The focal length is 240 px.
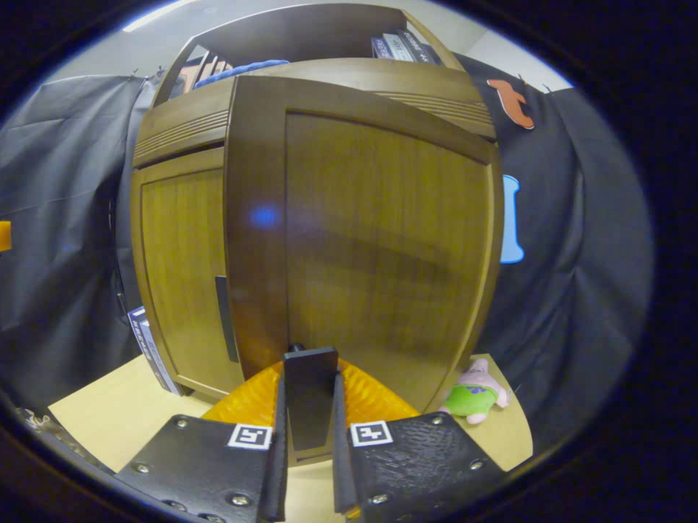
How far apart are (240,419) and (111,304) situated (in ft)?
2.85

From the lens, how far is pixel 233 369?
325mm

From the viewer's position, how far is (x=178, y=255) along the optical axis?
26.7cm

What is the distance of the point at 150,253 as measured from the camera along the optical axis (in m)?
0.27

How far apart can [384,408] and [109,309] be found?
0.93 metres

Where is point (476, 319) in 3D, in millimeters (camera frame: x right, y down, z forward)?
(178, 85, 274)

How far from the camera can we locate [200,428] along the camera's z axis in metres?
0.05

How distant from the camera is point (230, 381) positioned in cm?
33.9

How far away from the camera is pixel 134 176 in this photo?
0.23 metres

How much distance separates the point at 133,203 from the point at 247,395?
1.247 ft

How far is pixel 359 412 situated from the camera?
84 millimetres

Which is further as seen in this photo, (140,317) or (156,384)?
(156,384)

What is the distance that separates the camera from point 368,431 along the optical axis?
64 mm

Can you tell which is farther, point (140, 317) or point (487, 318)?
point (487, 318)

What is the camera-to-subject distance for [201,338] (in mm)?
310

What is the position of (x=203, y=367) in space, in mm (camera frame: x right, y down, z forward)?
(-270, 235, 335)

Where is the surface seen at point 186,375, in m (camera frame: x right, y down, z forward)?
(-0.340, 0.287, 0.353)

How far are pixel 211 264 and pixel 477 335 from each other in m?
0.40

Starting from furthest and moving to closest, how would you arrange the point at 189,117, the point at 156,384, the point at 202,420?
the point at 156,384, the point at 189,117, the point at 202,420

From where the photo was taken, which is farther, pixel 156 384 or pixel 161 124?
pixel 156 384

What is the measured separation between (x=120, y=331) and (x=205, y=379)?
0.56 metres

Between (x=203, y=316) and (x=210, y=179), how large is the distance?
0.759ft

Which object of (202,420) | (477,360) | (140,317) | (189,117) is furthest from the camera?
(477,360)
